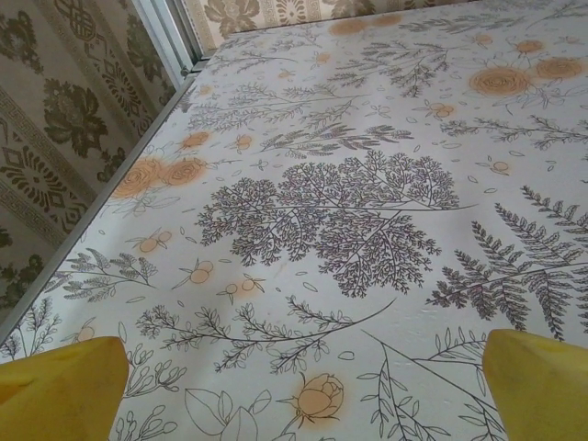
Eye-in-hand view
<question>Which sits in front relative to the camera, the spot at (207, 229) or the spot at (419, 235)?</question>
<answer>The spot at (419, 235).</answer>
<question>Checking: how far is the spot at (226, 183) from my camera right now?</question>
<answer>About 248mm.</answer>
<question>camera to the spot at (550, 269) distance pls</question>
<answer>About 160mm.</answer>
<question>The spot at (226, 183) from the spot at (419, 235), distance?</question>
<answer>About 133mm.</answer>
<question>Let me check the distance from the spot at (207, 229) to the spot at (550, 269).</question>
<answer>About 182mm.</answer>
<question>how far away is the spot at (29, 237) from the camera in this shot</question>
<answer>About 291mm.</answer>
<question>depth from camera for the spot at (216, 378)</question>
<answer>About 159mm.</answer>
